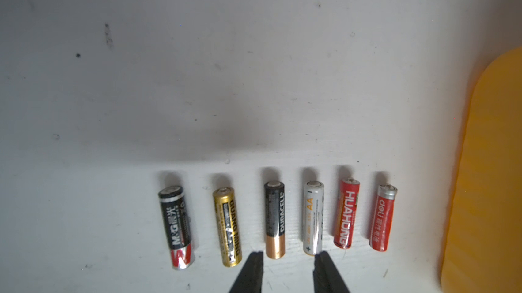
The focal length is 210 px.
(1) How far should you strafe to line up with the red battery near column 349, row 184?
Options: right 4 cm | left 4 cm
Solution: right 4 cm
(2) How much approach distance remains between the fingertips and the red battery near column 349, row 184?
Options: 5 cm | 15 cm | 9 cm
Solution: 5 cm
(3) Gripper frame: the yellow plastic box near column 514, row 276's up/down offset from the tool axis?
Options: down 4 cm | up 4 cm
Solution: down 4 cm
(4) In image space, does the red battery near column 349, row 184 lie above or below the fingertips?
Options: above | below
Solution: above
